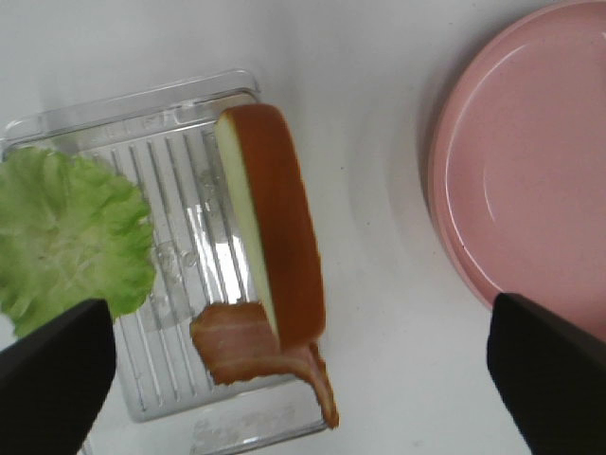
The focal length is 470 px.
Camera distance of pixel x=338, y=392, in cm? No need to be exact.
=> About 30 cm.
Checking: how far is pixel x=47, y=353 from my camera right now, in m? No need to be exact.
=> About 0.09 m.
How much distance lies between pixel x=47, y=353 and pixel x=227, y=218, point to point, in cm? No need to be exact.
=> About 21 cm.
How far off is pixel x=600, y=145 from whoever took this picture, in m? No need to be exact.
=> About 0.30 m.
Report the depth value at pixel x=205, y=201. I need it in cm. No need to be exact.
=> About 30 cm.
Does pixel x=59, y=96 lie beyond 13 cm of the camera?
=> Yep.
